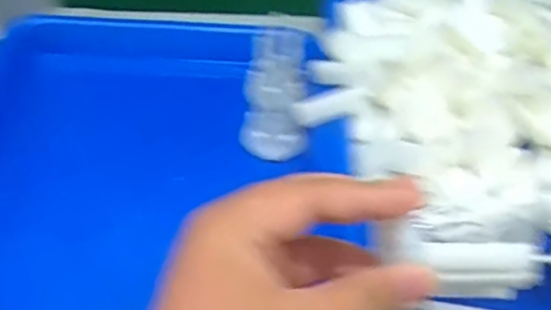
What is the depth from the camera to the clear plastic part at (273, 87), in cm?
38.9
